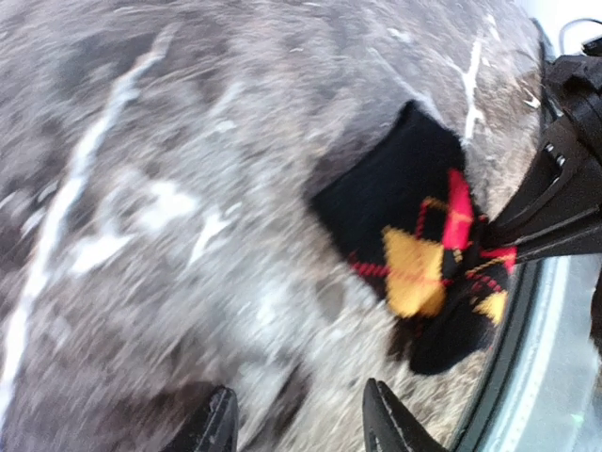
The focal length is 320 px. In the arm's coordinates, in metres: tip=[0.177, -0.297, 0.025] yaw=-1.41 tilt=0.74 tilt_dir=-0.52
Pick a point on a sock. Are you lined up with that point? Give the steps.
Sock: pixel (423, 245)
Spot straight below the gripper: (280, 385)
Offset right in the image ≈ 0.064 m
Offset up in the image ≈ 0.050 m
Image right, in the arm's axes = (cos(yaw), sin(yaw)) = (cos(-1.41), sin(-1.41)) = (0.160, -0.987)
Image up, in the arm's axes = (-sin(yaw), cos(yaw)) = (0.987, 0.160)
Move = offset right · image right + offset up · image up = 0.064 · (0.160, -0.987) + 0.050 · (0.987, 0.160) = (0.060, -0.055) m
Target = tip + move = (0.177, -0.297) + (0.060, -0.055) = (0.237, -0.352) m
Length of the move = √(0.060² + (-0.055)²) = 0.081 m
Lined up (within 0.02 m)? 0.081 ≥ 0.02, so no
